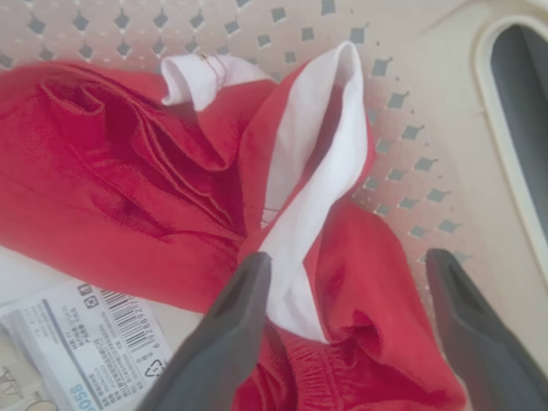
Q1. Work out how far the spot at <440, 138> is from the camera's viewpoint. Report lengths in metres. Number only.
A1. 0.112

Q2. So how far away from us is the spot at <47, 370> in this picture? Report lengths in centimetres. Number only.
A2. 19.5

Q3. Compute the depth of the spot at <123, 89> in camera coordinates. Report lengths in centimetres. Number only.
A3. 17.1

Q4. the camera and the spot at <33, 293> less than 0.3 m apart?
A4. Yes.

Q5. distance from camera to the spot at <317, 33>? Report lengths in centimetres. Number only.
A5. 13.4

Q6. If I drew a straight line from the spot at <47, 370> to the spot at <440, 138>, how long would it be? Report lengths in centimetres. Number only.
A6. 20.0

